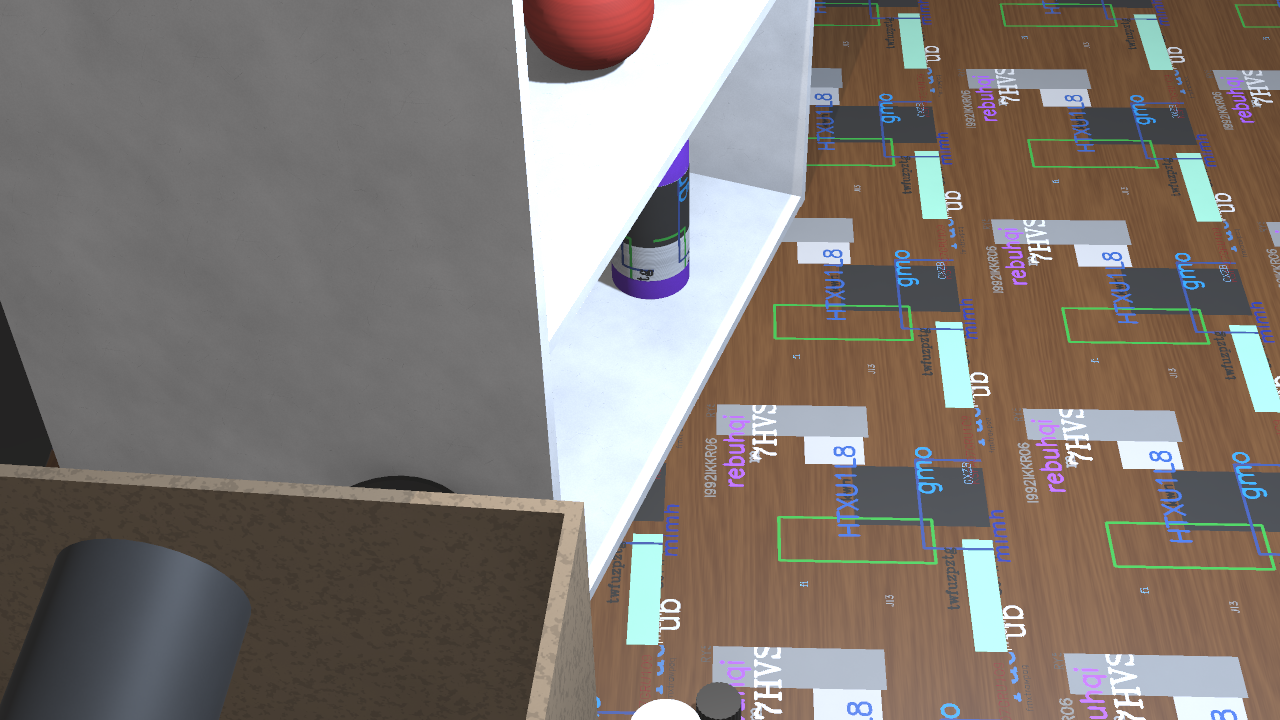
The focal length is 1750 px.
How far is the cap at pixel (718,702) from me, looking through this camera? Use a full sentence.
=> The cap at pixel (718,702) appears at a camera distance of 0.869 m.
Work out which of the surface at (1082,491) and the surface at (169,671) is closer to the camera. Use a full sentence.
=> Of the surface at (1082,491) and the surface at (169,671), the shallower in depth is the surface at (169,671).
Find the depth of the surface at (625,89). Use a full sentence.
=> The camera sees the surface at (625,89) at a depth of 0.922 m.
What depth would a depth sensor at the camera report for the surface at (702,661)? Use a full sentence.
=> The camera sees the surface at (702,661) at a depth of 0.903 m.
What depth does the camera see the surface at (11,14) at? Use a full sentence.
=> The camera depth at the surface at (11,14) is 0.757 m.
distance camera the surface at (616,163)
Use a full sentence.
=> As far as I can tell, the surface at (616,163) is 0.874 m from the camera.
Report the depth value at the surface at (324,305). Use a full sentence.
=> Along the camera's viewing axis, the surface at (324,305) is 0.805 m out.
